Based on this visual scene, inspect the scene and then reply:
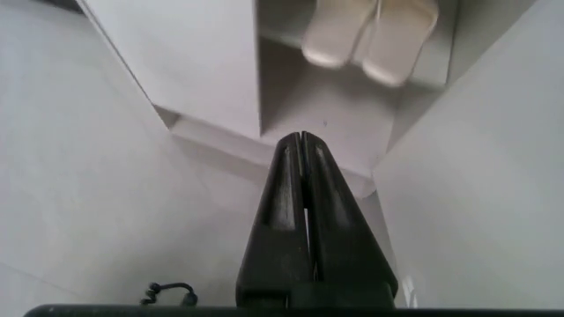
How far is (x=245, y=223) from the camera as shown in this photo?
0.658 m

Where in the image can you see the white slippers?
(370, 30)
